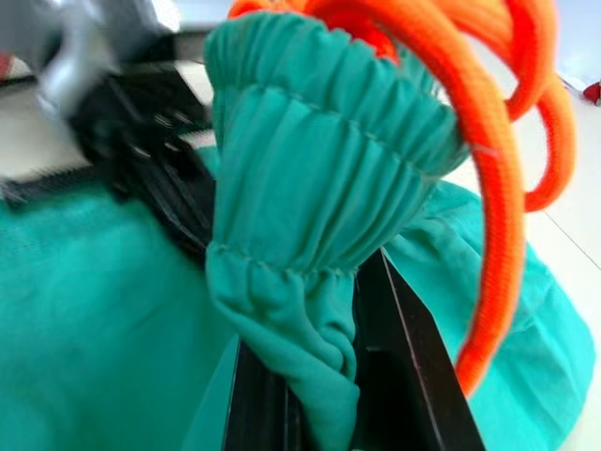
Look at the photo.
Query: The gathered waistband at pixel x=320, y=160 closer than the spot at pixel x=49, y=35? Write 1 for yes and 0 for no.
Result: 1
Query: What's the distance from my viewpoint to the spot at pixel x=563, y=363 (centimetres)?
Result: 16.0
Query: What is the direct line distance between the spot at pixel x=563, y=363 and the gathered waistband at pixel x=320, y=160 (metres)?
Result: 0.170
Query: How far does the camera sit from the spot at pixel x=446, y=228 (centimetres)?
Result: 18.1
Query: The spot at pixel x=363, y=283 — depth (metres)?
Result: 0.070
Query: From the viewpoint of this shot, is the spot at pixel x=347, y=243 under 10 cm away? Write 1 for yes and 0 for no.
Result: 1
